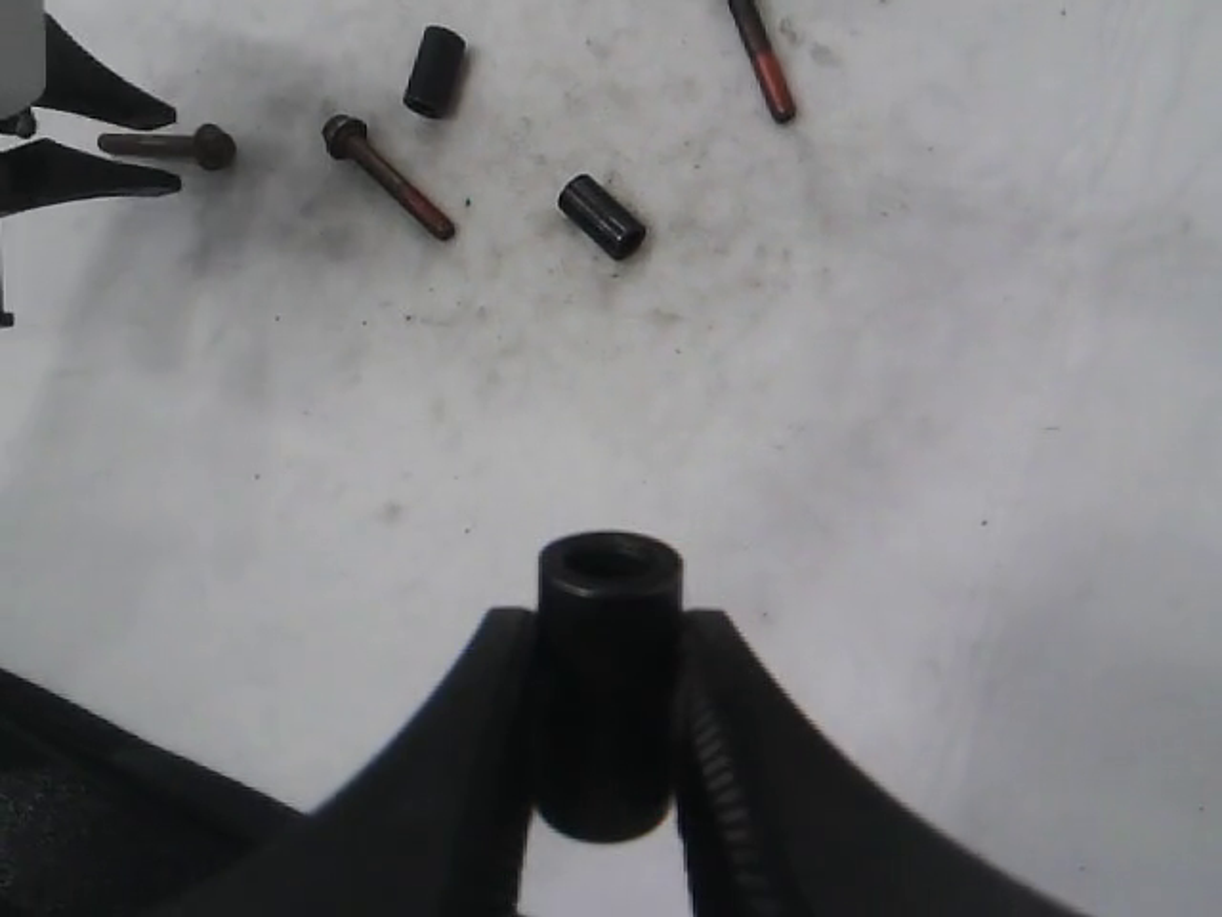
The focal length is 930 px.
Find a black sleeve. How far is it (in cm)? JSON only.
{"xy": [608, 709], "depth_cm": 10.6}
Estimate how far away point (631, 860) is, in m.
0.336
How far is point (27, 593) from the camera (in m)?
0.426
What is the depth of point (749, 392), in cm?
35.5
